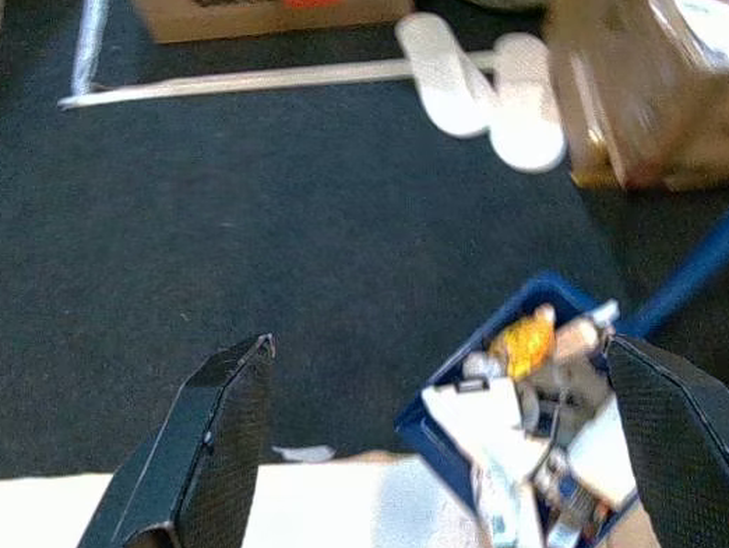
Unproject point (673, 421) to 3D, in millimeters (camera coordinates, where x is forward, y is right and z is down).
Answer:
(85, 48, 23)

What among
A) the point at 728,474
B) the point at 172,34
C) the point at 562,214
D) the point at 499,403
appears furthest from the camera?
the point at 172,34

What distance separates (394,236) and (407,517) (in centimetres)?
37.5

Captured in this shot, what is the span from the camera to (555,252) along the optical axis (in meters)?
0.795

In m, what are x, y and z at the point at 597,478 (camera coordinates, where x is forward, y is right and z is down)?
(0.596, 0.250, 0.220)

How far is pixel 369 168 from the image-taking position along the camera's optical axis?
2.870 feet

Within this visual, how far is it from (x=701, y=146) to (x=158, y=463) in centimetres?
74.5

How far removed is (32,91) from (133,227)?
35.8cm

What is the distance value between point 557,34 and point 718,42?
1.048 ft

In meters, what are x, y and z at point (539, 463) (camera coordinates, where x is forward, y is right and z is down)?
(0.630, 0.198, 0.213)

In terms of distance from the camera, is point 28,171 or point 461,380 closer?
point 461,380

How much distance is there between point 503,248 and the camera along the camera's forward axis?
80.4cm

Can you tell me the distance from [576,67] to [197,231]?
23.61 inches

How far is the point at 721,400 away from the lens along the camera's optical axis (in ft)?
0.267

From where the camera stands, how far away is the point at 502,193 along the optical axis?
2.755ft

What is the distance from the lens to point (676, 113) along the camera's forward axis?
0.605 m

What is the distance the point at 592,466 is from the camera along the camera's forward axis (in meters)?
0.603

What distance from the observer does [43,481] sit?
0.731 metres

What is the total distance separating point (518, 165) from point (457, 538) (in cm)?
53.0

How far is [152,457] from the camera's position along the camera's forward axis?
0.077 meters

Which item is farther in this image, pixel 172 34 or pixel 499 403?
pixel 172 34

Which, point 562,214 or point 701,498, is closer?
point 701,498

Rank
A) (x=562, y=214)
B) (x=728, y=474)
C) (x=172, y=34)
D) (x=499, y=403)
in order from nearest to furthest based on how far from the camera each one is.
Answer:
(x=728, y=474) → (x=499, y=403) → (x=562, y=214) → (x=172, y=34)
